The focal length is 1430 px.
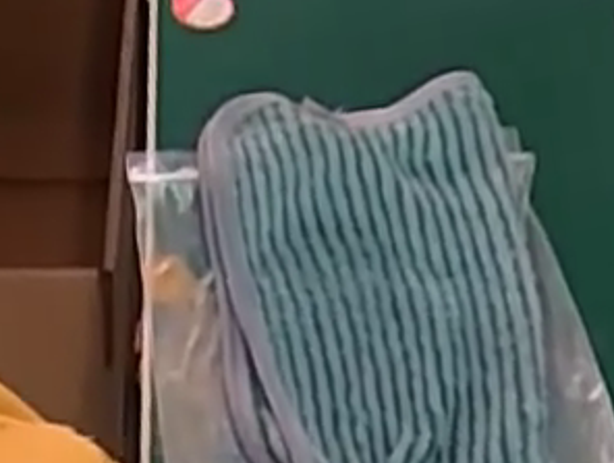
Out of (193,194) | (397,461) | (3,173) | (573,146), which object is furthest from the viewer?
(3,173)

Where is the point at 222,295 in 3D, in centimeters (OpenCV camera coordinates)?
(-2.9, 2.2, 48.9)

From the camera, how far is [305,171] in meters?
0.500

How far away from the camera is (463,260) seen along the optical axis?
1.633 feet

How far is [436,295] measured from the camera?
0.488 m

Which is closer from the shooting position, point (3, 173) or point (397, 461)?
point (397, 461)

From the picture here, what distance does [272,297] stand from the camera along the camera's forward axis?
485mm

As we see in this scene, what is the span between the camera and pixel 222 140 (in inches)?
19.78

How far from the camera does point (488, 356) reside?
478 millimetres

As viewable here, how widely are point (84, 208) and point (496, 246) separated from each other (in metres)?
1.018

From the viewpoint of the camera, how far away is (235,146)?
0.502m

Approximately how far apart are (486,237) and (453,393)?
64 millimetres

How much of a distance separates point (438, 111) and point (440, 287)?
69 mm

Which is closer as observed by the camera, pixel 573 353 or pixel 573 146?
pixel 573 353

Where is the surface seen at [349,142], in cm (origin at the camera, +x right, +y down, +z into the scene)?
(1.5, -3.2, 51.3)

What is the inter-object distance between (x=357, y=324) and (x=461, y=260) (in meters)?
0.044

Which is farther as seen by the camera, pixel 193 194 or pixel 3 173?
pixel 3 173

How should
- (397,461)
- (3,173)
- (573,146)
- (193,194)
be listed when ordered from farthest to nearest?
(3,173)
(573,146)
(193,194)
(397,461)

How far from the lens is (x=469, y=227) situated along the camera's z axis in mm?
504

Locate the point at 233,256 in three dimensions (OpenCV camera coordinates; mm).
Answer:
(-25, 9, 488)

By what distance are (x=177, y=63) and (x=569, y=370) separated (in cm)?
34.3

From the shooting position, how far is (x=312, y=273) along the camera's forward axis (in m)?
0.494

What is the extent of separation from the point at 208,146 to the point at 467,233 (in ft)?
0.314
